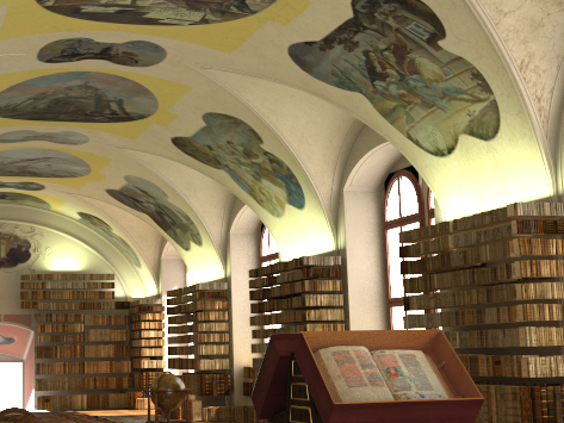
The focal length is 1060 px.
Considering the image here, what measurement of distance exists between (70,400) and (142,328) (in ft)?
11.6

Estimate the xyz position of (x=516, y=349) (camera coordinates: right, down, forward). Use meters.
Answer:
(3.57, 2.11, 16.76)

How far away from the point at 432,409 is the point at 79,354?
3045 cm

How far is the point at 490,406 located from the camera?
15.8 m

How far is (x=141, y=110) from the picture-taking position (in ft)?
77.7

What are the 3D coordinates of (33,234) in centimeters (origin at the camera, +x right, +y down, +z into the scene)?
(-908, 84, 3811)

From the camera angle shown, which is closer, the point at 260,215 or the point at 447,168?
the point at 447,168

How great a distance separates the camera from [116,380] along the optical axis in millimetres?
37650

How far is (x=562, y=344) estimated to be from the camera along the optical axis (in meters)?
15.1

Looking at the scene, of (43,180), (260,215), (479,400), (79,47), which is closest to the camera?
(479,400)

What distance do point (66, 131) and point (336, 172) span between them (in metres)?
7.52

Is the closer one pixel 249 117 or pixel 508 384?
pixel 508 384

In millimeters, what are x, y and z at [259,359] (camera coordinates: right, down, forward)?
(-552, 3473, 25083)

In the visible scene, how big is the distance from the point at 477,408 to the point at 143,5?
10.7m

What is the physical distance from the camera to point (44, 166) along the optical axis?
30912 millimetres

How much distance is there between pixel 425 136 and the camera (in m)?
18.2

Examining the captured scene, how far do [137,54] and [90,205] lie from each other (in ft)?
54.2

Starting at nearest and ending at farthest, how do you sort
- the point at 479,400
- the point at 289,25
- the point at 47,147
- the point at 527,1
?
1. the point at 479,400
2. the point at 527,1
3. the point at 289,25
4. the point at 47,147

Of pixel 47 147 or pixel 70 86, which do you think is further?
pixel 47 147

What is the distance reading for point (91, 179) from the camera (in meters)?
31.8

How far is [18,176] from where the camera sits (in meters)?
32.7

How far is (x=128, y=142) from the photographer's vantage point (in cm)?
2670

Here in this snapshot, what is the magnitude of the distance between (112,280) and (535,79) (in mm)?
25791
